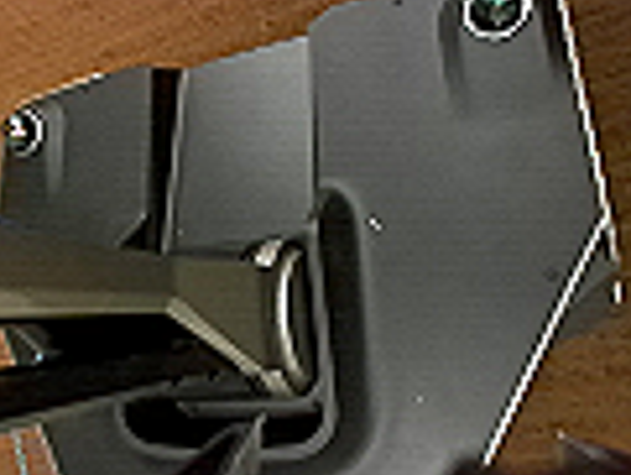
[request] Give me the depth of the point at (576, 221). Answer in a sentence.
[reply] Judging by eye, the point at (576, 221) is 0.359 meters from the camera.
[request] how far is the point at (508, 242) from the point at (325, 101) in real life
Answer in a sentence.
[reply] The segment joining the point at (325, 101) and the point at (508, 242) has a length of 0.211 meters.
[request] Distance from camera to the point at (49, 122): does it exceed 1.1 meters? Yes or no?
[reply] no
[request] Need the farther of the point at (471, 206) and the point at (325, 101) from the camera. Answer in a sentence.
[reply] In terms of distance to the camera, between the point at (471, 206) and the point at (325, 101) the larger belongs to the point at (325, 101).
[request] what is distance of the point at (508, 242) to the camera
Answer in a sentence.
[reply] The point at (508, 242) has a depth from the camera of 0.371 meters.
[request] Is it more than 0.2 meters from the camera to the point at (451, 430)? Yes or no?
[reply] yes
